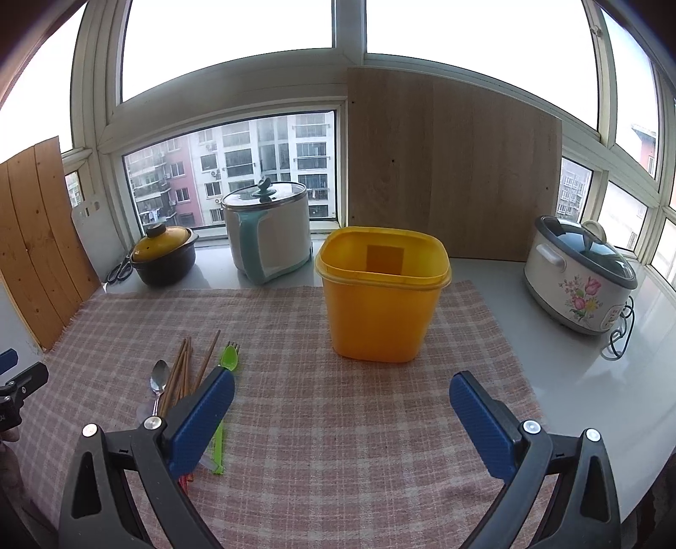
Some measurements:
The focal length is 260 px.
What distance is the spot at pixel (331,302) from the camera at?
0.284 m
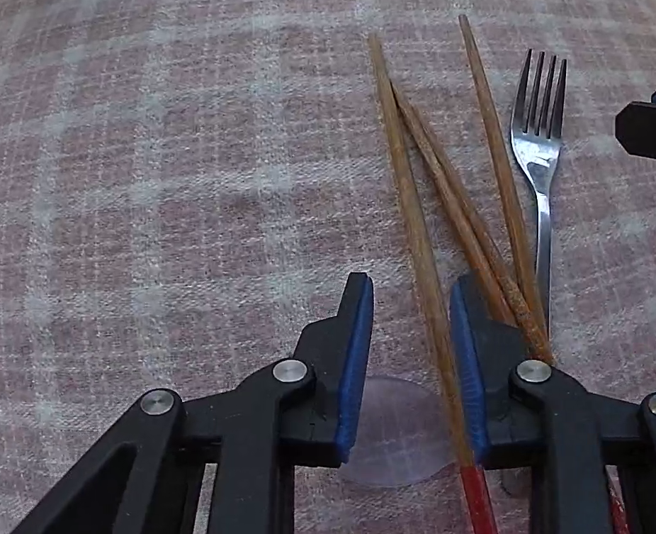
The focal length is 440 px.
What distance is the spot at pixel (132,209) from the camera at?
0.151 m
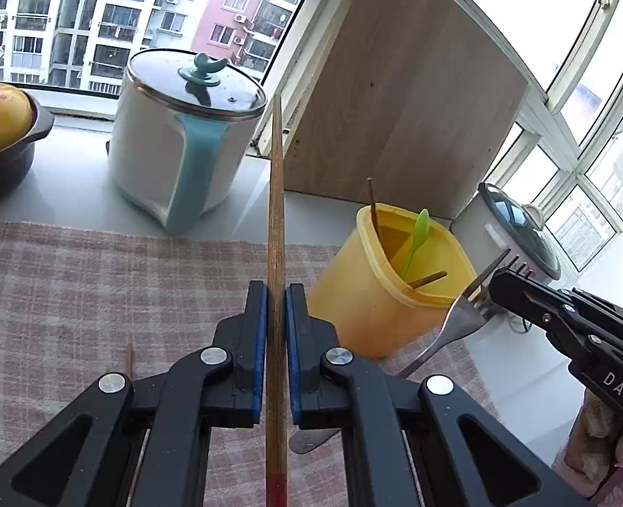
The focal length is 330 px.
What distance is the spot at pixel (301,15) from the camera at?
0.406 m
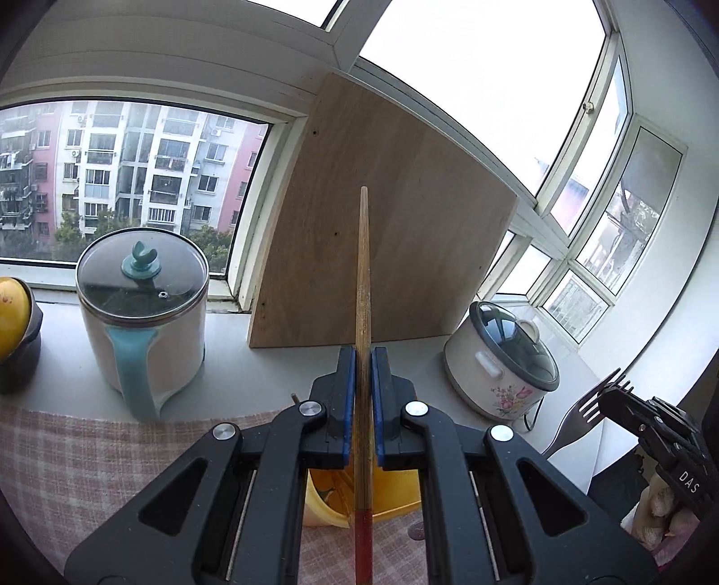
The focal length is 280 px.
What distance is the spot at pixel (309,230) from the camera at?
0.366 m
